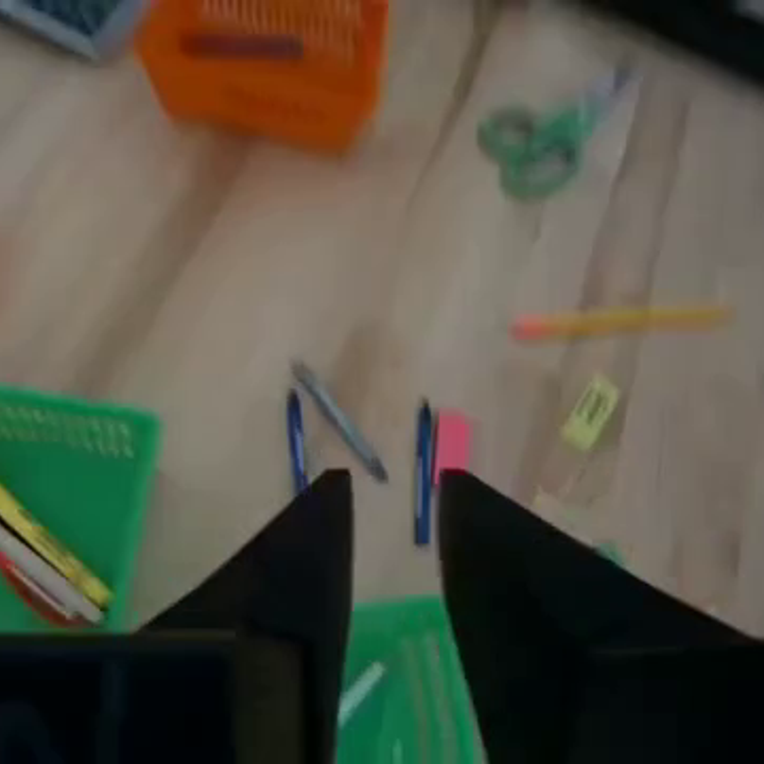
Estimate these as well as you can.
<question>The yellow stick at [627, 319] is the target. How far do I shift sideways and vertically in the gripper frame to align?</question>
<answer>18.7 cm right and 6.3 cm down</answer>
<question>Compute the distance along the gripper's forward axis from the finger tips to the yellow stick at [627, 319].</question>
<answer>37.0 cm</answer>
